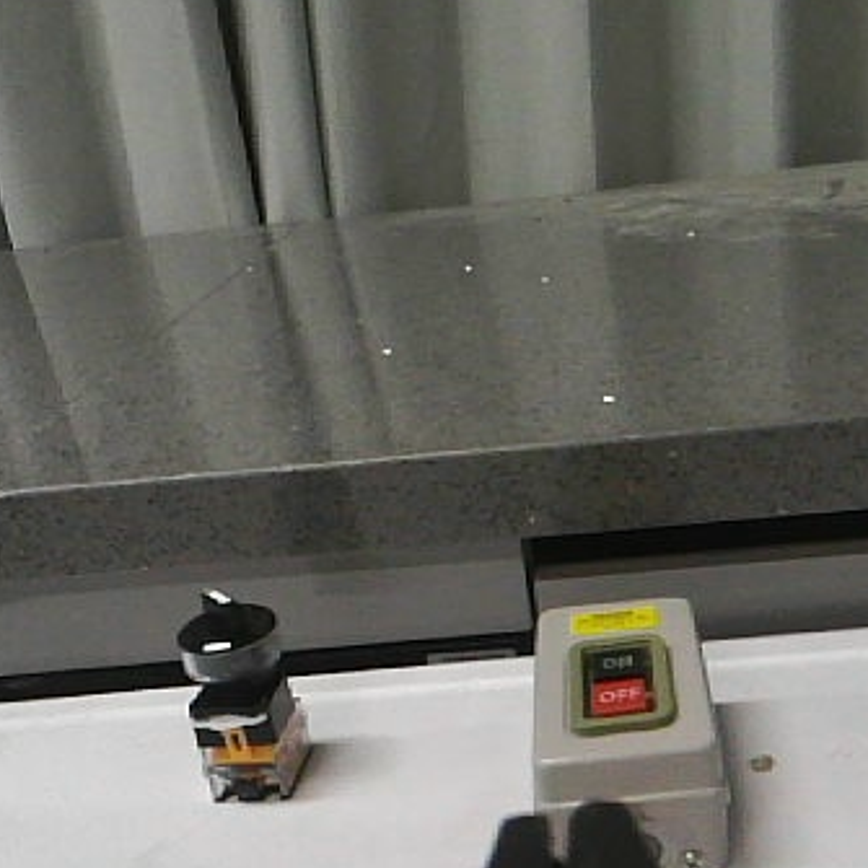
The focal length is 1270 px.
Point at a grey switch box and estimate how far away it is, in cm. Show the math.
Location: (623, 698)
Edge pixels: (535, 737), (719, 737)
Span in pixels = 719 - 535 = 184 px
Real span: about 5.6 cm
Depth = focal length * real span / span in pixels = 1270 * 5.6 / 184 = 38.7 cm
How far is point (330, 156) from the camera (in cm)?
107.1
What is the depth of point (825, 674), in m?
0.500
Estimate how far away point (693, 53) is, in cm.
109.5
